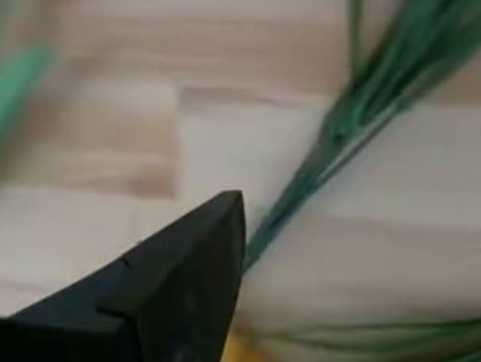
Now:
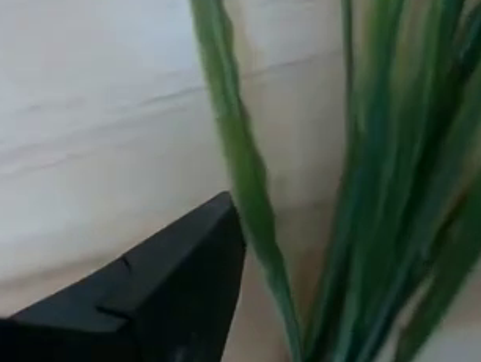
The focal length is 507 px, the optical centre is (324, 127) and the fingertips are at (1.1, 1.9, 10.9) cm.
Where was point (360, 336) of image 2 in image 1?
[391, 73]
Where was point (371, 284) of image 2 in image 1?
[409, 41]
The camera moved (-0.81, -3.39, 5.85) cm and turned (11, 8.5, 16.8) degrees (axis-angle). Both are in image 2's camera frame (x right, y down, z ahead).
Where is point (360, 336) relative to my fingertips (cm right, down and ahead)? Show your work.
Match in image 1: (391, 73)
Lens distortion: small
Corrected for the turn = (391, 73) rotated by (-11, -8.5, -16.8) degrees = (312, 164)
Disparity in y = 164 - 336 = -172 px
Pixels from centre = 164 - 127 = 37 px
Depth = (focal length × move down - pixels from centre × move ahead) / disparity = (507 × (-3.39) - 37 × 5.85) / (-172) = (-1718.73 - 216.45) / (-172) = -1935.18 / (-172) = 11.3 cm
Right of the camera = (x - centre x) × depth / focal length = (360 - 324) × 11.3 / 507 = 0.8 cm
Down from the camera = (y - centre y) × depth / focal length = (336 - 127) × 11.3 / 507 = 4.7 cm
Offset = (right, down, depth) - fingertips = (0.8, 4.7, 11.3) - (1.1, 1.9, 10.9) = (-0.3, 2.8, 0.4) cm
Between the fingers? no
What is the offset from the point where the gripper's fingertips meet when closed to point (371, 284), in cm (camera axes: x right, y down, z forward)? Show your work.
Match in image 1: (409, 41)
Lens distortion: small
Corrected for the turn = (409, 41) rotated by (-11, -8.5, -16.8) degrees = (319, 129)
Disparity in y = 129 - 284 = -155 px
Pixels from centre = 129 - 127 = 2 px
Depth = (focal length × move down - pixels from centre × move ahead) / disparity = (507 × (-3.39) - 2 × 5.85) / (-155) = (-1718.73 - 11.7) / (-155) = -1730.43 / (-155) = 11.2 cm
Right of the camera = (x - centre x) × depth / focal length = (371 - 324) × 11.2 / 507 = 1.0 cm
Down from the camera = (y - centre y) × depth / focal length = (284 - 127) × 11.2 / 507 = 3.5 cm
Offset = (right, down, depth) - fingertips = (1.0, 3.5, 11.2) - (1.1, 1.9, 10.9) = (-0.1, 1.6, 0.3) cm
Between the fingers? maybe
